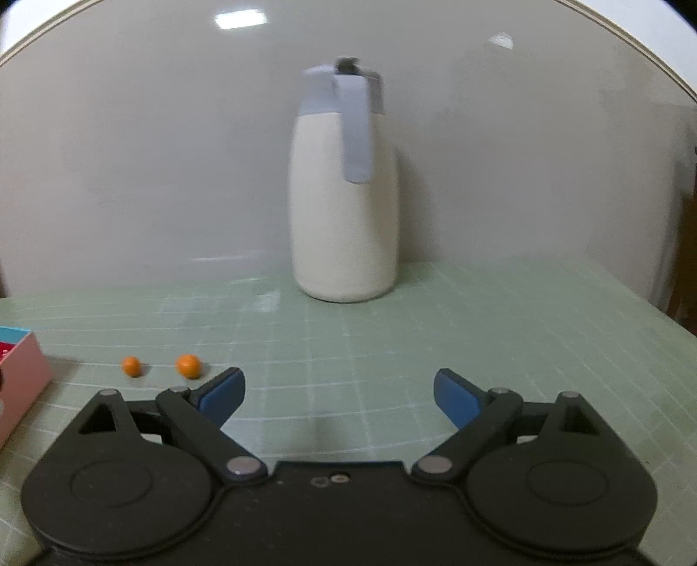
> Camera-to-spot at pixel (x=564, y=203) range in m? Return JSON.
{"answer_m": 0.470}
> Could you estimate how far the spot at pixel (x=95, y=261) is from the camera in m? Return JSON.
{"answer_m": 0.444}
> Find the distance between the spot at pixel (x=274, y=42) and the camera. Report lengths in m. Return JSON.
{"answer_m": 0.341}
> So how far away from us is the spot at pixel (x=138, y=488) in this picture in m? Return JSON.
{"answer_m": 0.042}
> So is the spot at pixel (x=304, y=449) further from the camera than 0.4 m, would you say? Return JSON.
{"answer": false}
